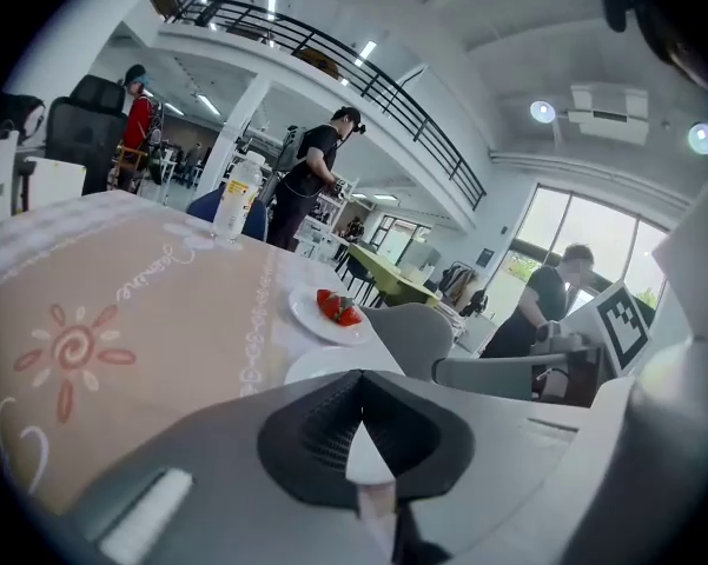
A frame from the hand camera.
estimated depth of the point at (238, 378) (m) = 0.125
the point at (218, 294) distance to camera (m) = 0.198
estimated depth of the empty plate (m) = 0.185
